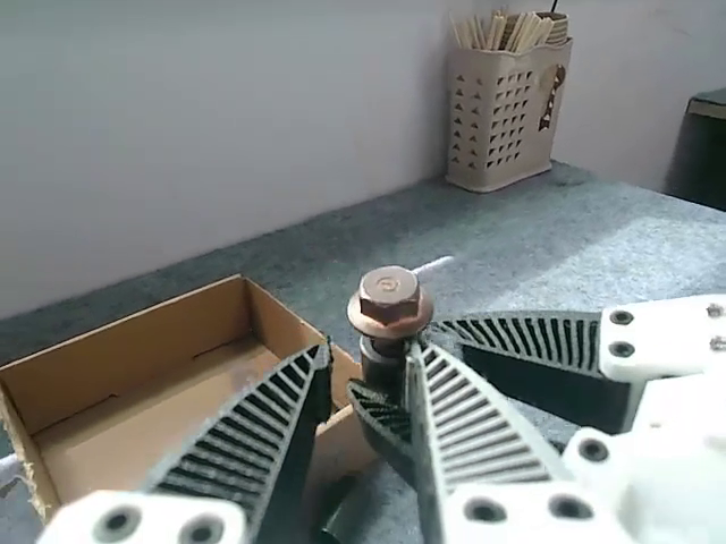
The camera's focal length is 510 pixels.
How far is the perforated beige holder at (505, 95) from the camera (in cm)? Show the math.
Real span ≈ 15.1 cm
Opposite edges: (507, 183), (510, 53)
Span in the image = √((510 − 507)² + (183 − 53)²) = 130 px
Distance from the camera = focal length × real span ÷ span in the image = 510 × 15.1 ÷ 130 = 59.2 cm
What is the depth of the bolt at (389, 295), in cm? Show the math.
Real span ≈ 1.5 cm
Opposite edges: (359, 295), (420, 295)
Span in the image = 420 − 359 = 61 px
Distance from the camera = focal length × real span ÷ span in the image = 510 × 1.5 ÷ 61 = 12.5 cm
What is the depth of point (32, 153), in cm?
36.9
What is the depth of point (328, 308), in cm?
41.2
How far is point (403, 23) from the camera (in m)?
0.518
